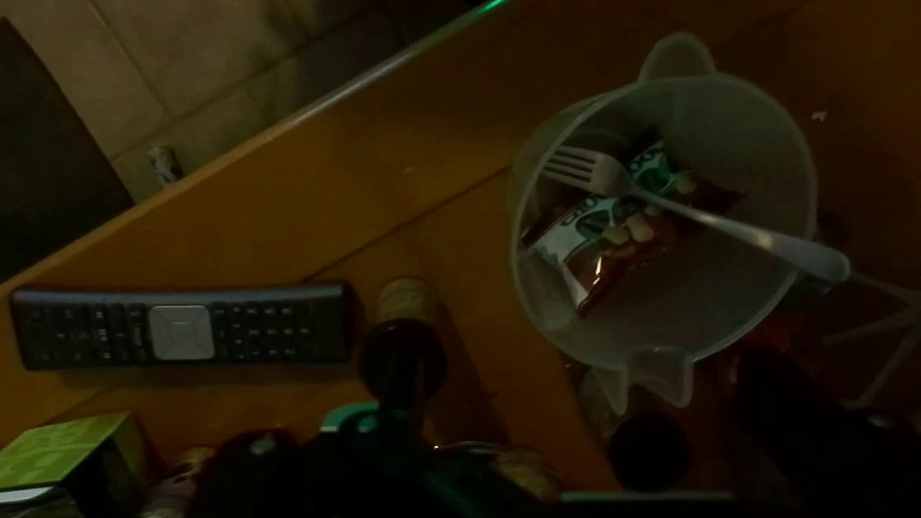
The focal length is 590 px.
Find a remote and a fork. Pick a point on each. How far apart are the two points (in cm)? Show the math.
Remote: at (182, 328), depth ≈ 35.0 cm
Fork: at (726, 224), depth ≈ 27.2 cm
Gap in the image plane ≈ 29.5 cm
Depth gap = 35.0 - 27.2 = 7.8 cm
Straight-line distance = √(gap in the image plane² + depth gap²) = √(29.5² + 7.8²) = 30.5 cm
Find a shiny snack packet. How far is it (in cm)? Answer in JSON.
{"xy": [596, 247], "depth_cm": 32.2}
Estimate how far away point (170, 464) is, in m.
0.408
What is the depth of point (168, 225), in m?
0.357
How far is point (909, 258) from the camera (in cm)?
40.3
